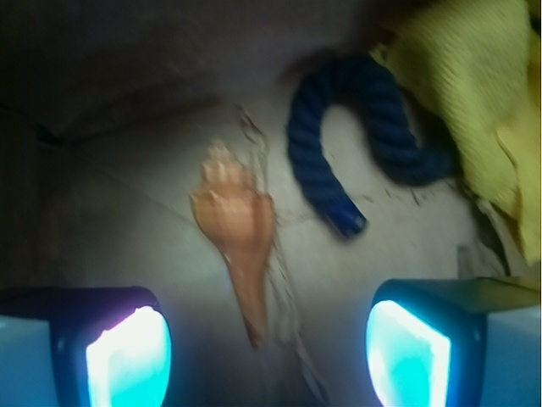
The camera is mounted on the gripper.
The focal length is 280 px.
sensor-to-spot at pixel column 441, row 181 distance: 13.8 centimetres.
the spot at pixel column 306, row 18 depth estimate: 11.9 centimetres.
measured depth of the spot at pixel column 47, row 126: 13.3 centimetres.
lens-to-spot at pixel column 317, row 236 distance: 13.5 centimetres.
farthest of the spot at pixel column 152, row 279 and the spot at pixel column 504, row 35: The spot at pixel column 152, row 279.
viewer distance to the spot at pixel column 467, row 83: 10.1 centimetres.
